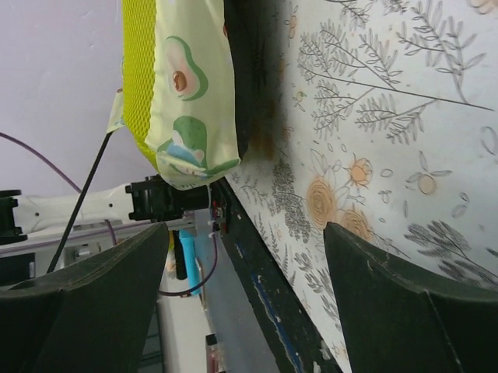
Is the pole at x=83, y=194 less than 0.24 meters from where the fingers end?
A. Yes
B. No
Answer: B
